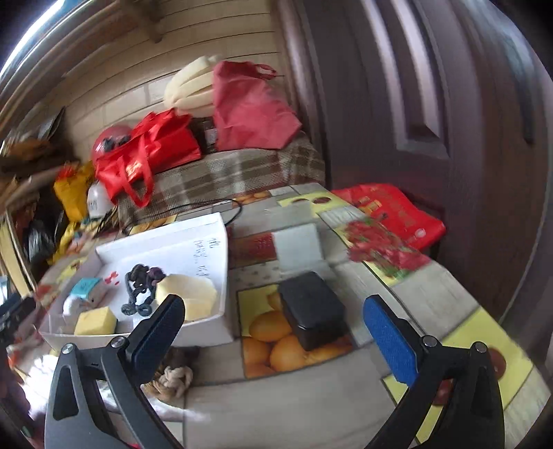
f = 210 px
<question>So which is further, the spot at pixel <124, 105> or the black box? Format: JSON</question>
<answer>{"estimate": "spot at pixel <124, 105>"}</answer>
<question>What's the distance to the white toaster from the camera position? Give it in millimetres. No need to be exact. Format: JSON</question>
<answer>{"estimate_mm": null}</answer>
